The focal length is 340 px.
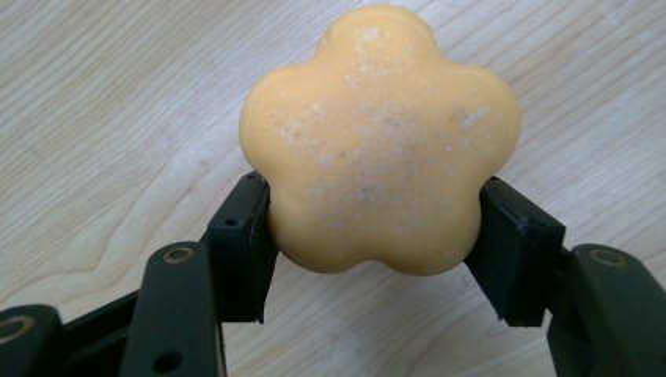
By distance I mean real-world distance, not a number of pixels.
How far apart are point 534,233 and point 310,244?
0.139 feet

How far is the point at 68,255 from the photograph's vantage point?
0.144 meters

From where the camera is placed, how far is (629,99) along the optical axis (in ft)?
0.388

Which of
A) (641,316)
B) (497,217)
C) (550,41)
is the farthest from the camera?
(550,41)

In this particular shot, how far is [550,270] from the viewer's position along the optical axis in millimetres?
66

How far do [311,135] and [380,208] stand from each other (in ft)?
0.061

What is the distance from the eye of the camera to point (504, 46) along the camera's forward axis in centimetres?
11.8

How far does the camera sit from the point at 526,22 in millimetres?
116

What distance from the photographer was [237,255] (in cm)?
6.6

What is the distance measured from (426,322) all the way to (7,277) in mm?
182

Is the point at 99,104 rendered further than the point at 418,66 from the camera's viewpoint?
Yes

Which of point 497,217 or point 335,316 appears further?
point 335,316

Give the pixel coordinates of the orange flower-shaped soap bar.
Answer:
(380, 142)

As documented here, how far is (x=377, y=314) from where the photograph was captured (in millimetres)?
139

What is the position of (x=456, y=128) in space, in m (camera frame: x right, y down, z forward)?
(0.022, -0.011, 0.061)

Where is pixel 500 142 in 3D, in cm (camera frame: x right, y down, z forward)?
(3.1, -0.9, 6.3)

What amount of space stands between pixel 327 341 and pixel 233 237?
0.317 feet

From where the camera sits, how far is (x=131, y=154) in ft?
0.436
